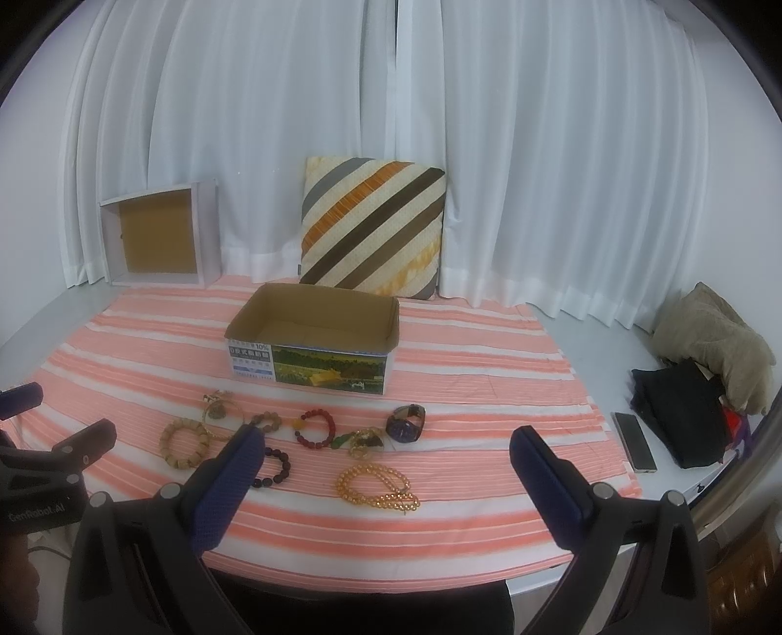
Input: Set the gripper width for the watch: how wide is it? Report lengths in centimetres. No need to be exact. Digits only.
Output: 5
